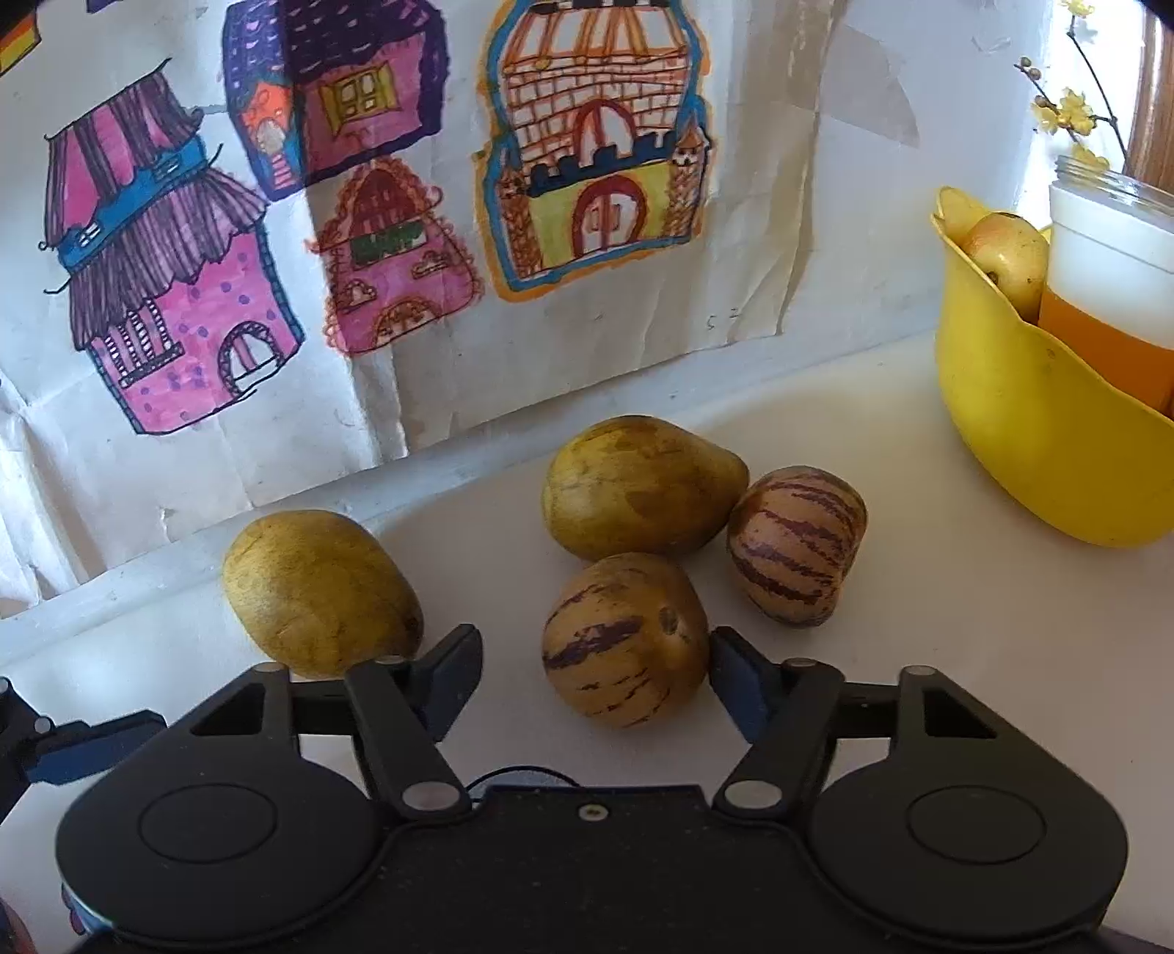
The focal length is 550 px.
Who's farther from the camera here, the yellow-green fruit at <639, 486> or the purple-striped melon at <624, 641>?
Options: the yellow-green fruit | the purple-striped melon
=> the yellow-green fruit
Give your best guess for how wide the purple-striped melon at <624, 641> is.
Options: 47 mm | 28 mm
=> 47 mm
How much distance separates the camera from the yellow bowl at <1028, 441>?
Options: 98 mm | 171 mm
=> 171 mm
